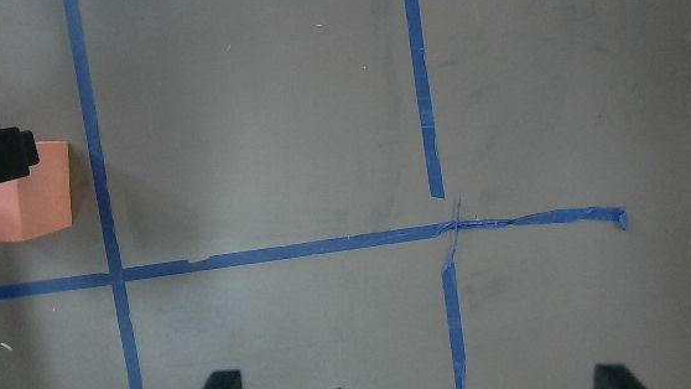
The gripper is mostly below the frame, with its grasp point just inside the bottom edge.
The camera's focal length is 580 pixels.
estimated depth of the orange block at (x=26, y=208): 370 mm
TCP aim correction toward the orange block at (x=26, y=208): 236 mm left; 13 mm up
